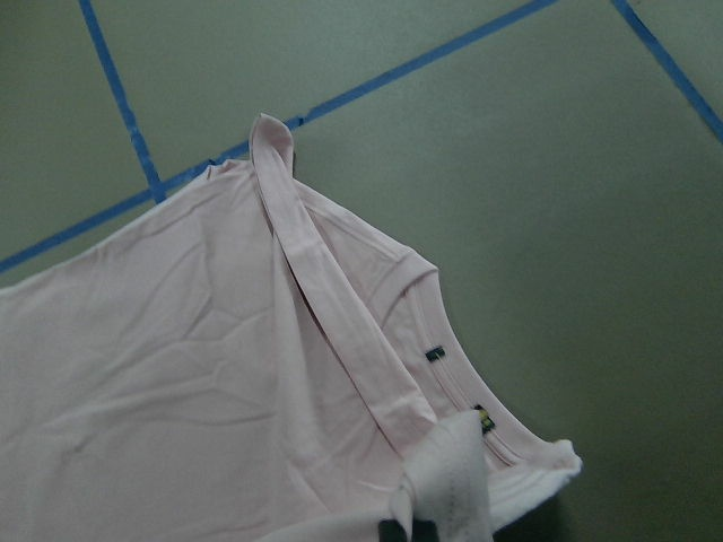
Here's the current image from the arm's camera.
Could you work out the distance between the surface at (x=695, y=24) and the surface at (x=331, y=163)? approximately 29.7 cm
Of the surface at (x=371, y=47) and the surface at (x=608, y=438), which has the smaller depth? the surface at (x=608, y=438)
Does the surface at (x=331, y=163) fall at a range of less than 60 cm from the camera? Reply YES or NO. YES
depth from camera for the surface at (x=150, y=32) approximately 45.8 cm
Measure the straight-line distance from the surface at (x=150, y=32) to the surface at (x=272, y=193). approximately 20.3 cm
Looking at this photo, what's the depth of the surface at (x=272, y=193)? approximately 39.3 cm
At what distance from the camera does the surface at (x=695, y=24) appear? approximately 39.5 cm
